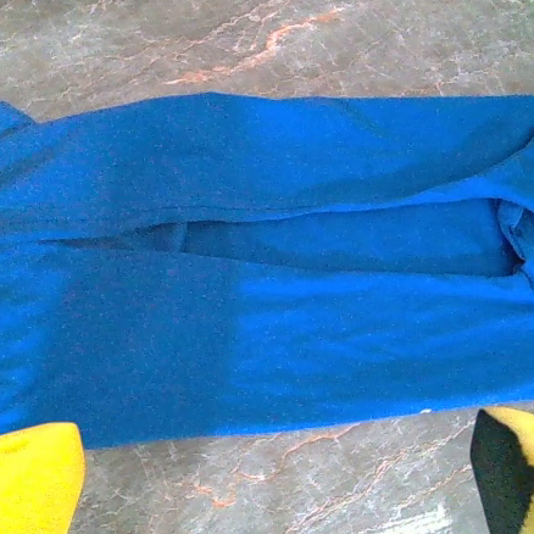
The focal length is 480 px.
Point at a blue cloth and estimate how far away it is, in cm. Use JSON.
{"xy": [200, 263], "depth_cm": 32.2}
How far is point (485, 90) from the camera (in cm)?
44.7
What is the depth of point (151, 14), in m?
0.379
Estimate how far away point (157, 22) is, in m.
0.379
